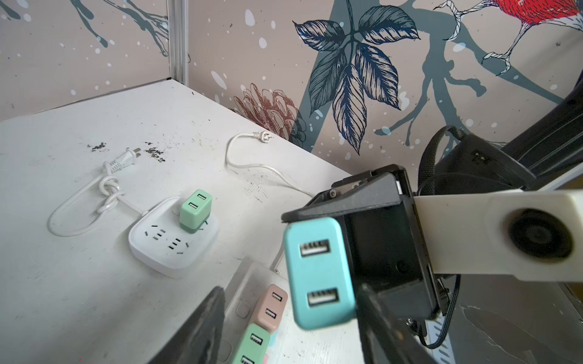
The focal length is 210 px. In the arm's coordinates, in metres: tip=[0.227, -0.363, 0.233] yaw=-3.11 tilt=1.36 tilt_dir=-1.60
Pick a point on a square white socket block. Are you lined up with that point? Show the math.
Square white socket block: pixel (158, 252)
Going straight down, the gripper lands at: (288, 295)
Gap right in the picture: about -0.121 m
Gap up in the picture: about 0.113 m
Picture right, in the arm's axes = (cos(yaw), sin(yaw)) = (cos(-3.11), sin(-3.11)) = (-1.000, -0.032)
Picture up, in the arm's axes = (-sin(yaw), cos(yaw)) = (0.032, -1.000)
Move = gap right * picture right + gap up * picture up = -0.121 * (-1.000, -0.032) + 0.113 * (0.032, -1.000) = (0.125, -0.109) m
New position = tip + move = (0.227, -0.363) + (0.125, -0.109) = (0.352, -0.472) m
Length of the move = sqrt(0.125^2 + (-0.109)^2) = 0.166 m
Lined up (within 0.02 m)? 0.166 >= 0.02, so no
